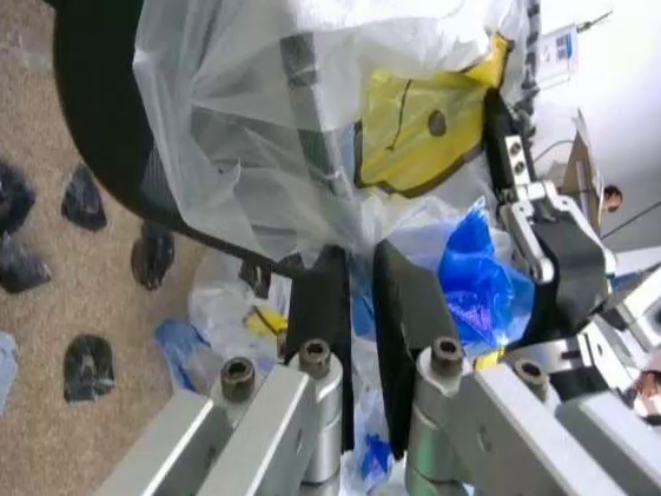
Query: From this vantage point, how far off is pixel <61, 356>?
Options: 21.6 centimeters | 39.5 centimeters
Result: 39.5 centimeters
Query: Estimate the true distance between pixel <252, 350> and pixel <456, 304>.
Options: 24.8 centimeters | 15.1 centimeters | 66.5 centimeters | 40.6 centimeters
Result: 40.6 centimeters
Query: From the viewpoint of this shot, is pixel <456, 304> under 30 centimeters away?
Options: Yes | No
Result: Yes
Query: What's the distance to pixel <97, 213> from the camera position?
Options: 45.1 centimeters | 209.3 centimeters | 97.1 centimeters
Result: 45.1 centimeters
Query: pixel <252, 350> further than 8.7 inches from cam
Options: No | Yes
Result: Yes
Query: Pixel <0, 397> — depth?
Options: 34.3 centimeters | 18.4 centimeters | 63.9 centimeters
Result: 34.3 centimeters
